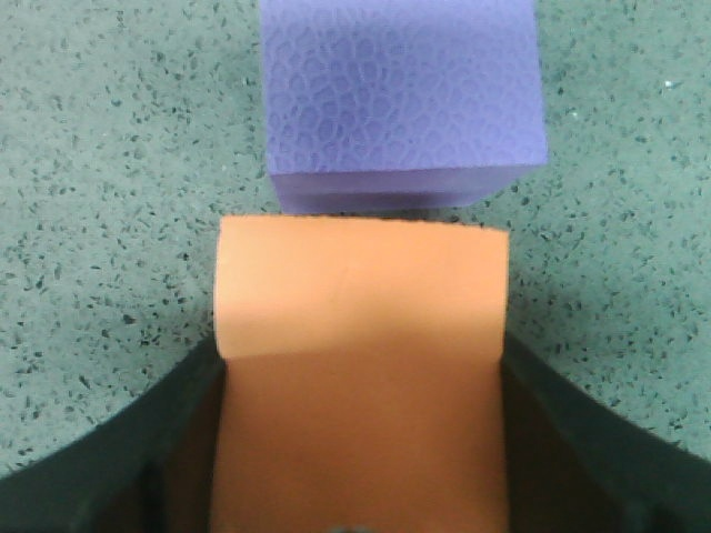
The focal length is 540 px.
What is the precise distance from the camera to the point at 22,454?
0.16 metres

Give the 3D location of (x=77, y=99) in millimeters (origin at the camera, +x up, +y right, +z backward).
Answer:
(44, -87, -171)

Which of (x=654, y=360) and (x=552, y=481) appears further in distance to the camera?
(x=654, y=360)

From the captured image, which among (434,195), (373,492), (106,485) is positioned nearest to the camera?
(106,485)

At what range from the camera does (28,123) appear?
169 millimetres

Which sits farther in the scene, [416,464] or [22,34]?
[22,34]

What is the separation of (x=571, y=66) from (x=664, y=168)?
0.05 meters

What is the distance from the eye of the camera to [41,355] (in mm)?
163

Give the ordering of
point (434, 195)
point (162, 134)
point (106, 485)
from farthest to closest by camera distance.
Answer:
1. point (162, 134)
2. point (434, 195)
3. point (106, 485)

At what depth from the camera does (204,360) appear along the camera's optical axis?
102 mm

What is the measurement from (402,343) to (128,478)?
5.3cm

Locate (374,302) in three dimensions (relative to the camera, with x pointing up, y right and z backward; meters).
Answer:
(-0.012, 0.004, -0.104)

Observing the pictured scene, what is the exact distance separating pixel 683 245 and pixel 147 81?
0.593 feet

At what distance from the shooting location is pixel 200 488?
9.1cm

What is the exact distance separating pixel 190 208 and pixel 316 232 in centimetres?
8.0

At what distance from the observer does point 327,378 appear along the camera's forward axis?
0.334ft

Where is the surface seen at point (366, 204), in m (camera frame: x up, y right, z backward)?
(0.011, 0.003, -0.158)

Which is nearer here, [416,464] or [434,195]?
[416,464]

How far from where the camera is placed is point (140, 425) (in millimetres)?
80

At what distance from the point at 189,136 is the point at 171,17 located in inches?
1.54

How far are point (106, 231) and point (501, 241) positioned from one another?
12.1 cm

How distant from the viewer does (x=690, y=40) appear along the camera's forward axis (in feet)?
0.61

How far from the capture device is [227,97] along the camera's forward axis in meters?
0.17
